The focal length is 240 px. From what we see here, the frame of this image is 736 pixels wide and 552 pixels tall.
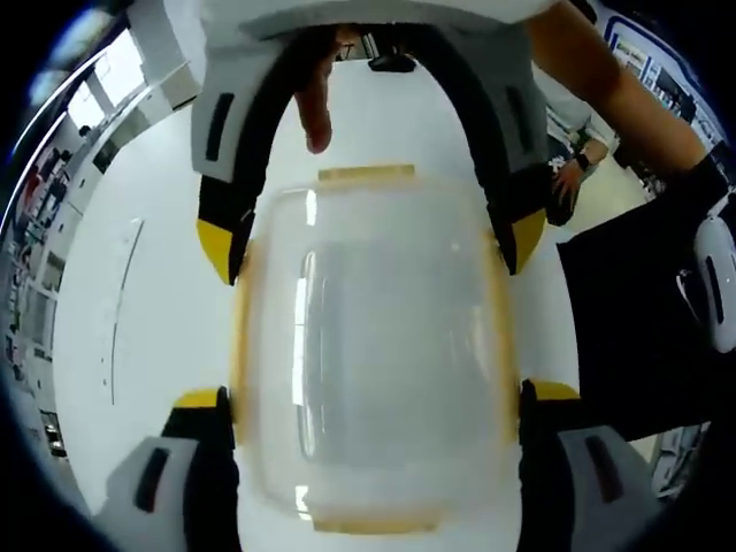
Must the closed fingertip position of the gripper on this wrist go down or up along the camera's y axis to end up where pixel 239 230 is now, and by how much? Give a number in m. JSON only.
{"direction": "up", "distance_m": 0.072}

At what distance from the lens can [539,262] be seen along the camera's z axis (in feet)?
0.67

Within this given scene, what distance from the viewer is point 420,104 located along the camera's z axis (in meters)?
0.31

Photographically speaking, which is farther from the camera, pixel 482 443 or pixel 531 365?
pixel 531 365

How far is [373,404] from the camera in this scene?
17.3 centimetres

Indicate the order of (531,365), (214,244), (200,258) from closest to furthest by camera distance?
(214,244) → (531,365) → (200,258)

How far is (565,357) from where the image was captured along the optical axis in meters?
0.17

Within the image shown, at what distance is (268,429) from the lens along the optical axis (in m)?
0.16

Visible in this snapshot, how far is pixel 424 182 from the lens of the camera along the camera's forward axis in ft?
0.80

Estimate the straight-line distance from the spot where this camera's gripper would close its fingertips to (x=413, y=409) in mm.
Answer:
79

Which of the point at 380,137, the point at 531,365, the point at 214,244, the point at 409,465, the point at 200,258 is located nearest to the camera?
the point at 214,244

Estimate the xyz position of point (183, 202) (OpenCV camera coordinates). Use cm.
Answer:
(-27.3, -10.3, 25.6)

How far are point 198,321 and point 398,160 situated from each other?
0.28m

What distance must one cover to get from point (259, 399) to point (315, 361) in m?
0.07

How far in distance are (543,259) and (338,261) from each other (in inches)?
8.14

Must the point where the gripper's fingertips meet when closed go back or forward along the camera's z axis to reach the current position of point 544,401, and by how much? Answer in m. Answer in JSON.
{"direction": "back", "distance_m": 0.047}

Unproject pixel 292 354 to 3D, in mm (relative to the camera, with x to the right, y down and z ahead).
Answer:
(-70, 68, 191)

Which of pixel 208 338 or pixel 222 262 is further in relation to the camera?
pixel 208 338

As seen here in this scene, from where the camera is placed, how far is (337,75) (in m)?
0.37

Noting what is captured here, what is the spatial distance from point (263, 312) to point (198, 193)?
0.21 meters

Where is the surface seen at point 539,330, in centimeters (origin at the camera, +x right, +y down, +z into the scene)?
(15.1, 5.1, 18.0)

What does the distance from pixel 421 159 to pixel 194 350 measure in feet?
1.05

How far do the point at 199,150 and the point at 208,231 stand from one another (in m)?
0.04

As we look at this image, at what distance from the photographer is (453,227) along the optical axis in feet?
0.75

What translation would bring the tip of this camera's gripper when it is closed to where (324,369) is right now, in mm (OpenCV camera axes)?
(-38, 27, 62)

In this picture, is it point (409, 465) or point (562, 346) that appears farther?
point (562, 346)

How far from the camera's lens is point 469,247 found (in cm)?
22.0
